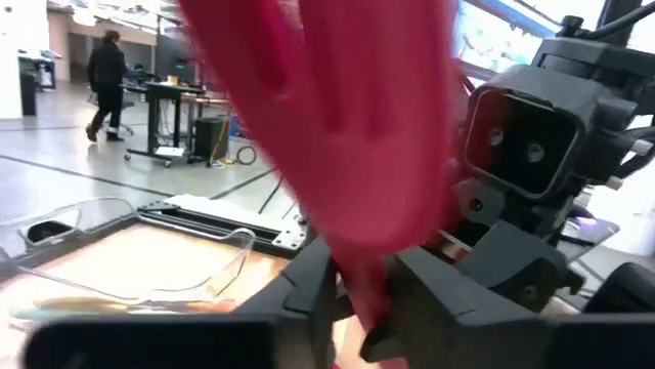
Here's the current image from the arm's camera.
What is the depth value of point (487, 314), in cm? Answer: About 5.8 cm
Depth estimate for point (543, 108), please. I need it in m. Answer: About 0.142 m
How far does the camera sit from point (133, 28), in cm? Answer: About 427.7 cm
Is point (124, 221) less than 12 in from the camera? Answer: No
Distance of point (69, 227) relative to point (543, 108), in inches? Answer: About 25.7 in
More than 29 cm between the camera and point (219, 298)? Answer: Yes
